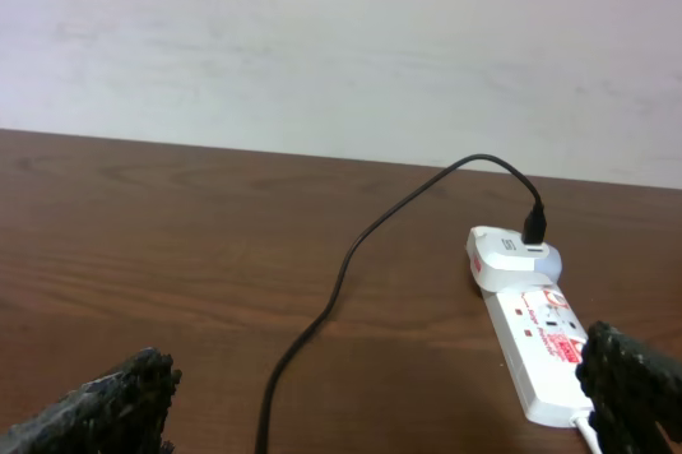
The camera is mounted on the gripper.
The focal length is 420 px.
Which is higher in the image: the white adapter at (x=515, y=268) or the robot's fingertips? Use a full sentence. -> The white adapter at (x=515, y=268) is higher in the image.
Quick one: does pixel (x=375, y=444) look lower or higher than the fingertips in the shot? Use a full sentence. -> Pixel (x=375, y=444) is lower in the shot.
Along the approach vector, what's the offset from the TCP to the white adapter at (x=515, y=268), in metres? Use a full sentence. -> Along the gripper's pointing direction, the white adapter at (x=515, y=268) lies ahead of the fingertips by 0.216 m.
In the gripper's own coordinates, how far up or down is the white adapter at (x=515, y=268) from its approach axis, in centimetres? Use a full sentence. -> The gripper's vertical error to the white adapter at (x=515, y=268), expressed in its own frame, is 10.1 cm down.
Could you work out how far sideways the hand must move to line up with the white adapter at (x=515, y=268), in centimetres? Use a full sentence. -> Taken left-right from the claw, the white adapter at (x=515, y=268) is located 12.3 cm right.
